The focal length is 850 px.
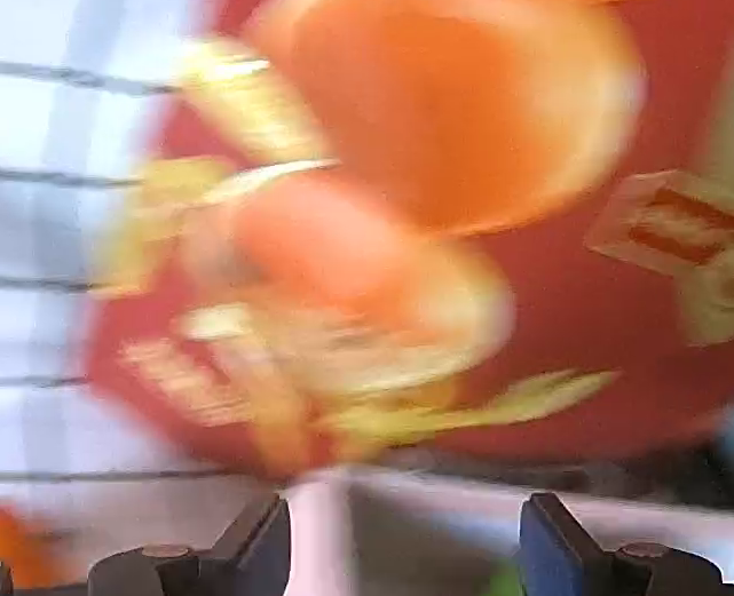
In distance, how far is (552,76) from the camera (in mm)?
186

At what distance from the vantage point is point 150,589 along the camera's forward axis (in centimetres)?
8.9

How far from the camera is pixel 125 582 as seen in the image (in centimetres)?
9.0

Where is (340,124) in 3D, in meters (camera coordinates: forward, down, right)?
(0.201, -0.041, -0.006)

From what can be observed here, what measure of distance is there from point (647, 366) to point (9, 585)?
20.6 cm

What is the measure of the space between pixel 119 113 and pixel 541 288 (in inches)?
5.90

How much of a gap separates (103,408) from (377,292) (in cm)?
12.2

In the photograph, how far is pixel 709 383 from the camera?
266 mm

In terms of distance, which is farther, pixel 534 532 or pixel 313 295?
pixel 313 295

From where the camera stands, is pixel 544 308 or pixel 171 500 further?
pixel 171 500

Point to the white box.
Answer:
(663, 535)

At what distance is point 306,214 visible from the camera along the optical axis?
0.709 feet

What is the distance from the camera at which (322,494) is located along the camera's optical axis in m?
0.225

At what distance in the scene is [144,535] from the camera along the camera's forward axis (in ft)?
0.871

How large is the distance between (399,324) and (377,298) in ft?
0.034

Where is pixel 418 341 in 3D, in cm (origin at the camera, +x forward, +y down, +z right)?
(23.4, 1.2, 1.4)

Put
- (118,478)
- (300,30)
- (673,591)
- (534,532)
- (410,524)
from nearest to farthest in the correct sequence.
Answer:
(673,591)
(534,532)
(300,30)
(410,524)
(118,478)

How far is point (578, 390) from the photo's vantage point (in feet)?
0.830
